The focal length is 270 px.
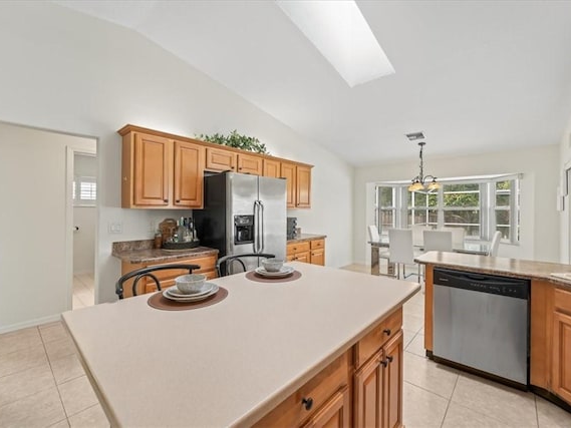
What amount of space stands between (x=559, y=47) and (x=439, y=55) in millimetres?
959

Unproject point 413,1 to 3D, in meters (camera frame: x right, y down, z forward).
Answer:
(1.05, -1.73, 2.16)

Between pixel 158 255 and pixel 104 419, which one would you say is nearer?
pixel 104 419

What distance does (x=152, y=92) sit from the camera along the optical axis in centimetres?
324

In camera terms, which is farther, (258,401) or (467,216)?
(467,216)

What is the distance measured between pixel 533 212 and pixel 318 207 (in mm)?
3580

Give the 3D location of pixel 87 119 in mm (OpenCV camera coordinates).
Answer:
(-2031, -971, 2819)

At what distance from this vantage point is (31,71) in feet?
8.30

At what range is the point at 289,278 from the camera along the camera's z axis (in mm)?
1582

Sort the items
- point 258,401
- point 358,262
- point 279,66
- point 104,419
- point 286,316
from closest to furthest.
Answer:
point 258,401, point 286,316, point 104,419, point 279,66, point 358,262

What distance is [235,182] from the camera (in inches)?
121

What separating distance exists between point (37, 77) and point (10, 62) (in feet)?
0.62

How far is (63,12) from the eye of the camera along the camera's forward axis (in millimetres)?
2697

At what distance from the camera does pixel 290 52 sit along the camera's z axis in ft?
10.1

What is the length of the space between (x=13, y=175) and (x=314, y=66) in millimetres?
3605

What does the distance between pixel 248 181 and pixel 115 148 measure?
1469 mm

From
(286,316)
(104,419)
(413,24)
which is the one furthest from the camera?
(413,24)

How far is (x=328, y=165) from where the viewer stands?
5735mm

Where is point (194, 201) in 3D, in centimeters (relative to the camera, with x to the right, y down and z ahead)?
(-108, -14, 323)

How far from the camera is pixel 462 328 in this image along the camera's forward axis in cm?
212

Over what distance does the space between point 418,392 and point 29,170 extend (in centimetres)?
444

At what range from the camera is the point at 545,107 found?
3262mm
